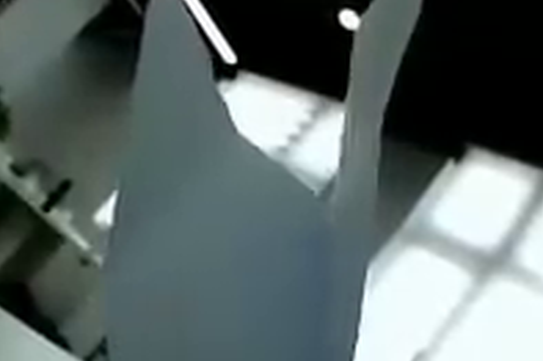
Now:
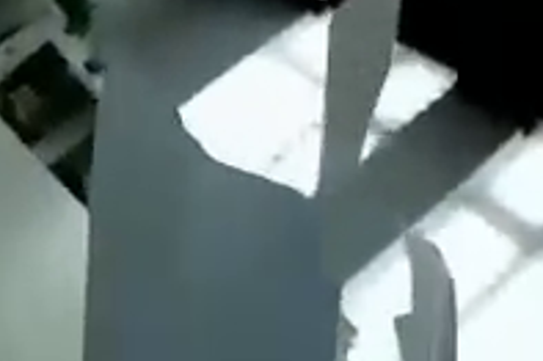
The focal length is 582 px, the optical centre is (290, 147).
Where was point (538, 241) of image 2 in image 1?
[490, 263]
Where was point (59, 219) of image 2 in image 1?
[2, 346]
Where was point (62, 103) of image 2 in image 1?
out of view
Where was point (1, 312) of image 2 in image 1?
out of view
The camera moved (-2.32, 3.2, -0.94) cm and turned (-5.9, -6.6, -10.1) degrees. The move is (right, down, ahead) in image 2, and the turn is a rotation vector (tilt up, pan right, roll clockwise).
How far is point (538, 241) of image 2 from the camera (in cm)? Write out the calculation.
Match in image 1: (490, 263)
Lens distortion: too large to triangulate
Depth by eye ≈ 278.8 cm
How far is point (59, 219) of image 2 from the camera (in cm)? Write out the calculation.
Match in image 1: (2, 346)
Lens distortion: too large to triangulate
Depth by eye ≈ 79.6 cm
